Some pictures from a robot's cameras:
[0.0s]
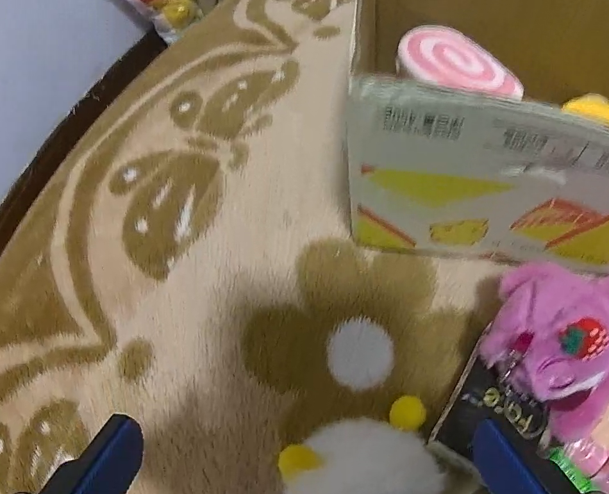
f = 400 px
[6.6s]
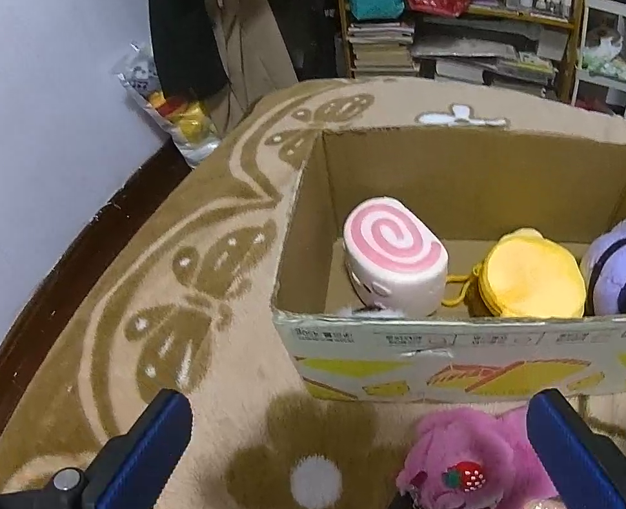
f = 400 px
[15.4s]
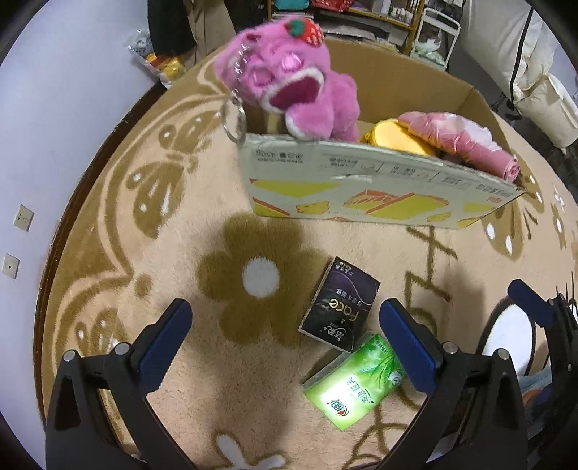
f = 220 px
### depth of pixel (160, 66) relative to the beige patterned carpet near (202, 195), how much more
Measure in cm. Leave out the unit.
47.3

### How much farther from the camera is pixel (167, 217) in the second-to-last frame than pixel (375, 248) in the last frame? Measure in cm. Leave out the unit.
23.3

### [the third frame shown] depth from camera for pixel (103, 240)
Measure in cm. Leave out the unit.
20.5

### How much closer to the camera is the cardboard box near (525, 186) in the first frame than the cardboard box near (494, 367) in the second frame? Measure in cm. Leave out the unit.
4.9

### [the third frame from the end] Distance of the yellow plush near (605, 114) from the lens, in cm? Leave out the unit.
18.5

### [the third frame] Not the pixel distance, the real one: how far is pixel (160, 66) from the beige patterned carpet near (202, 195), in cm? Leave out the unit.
101.8

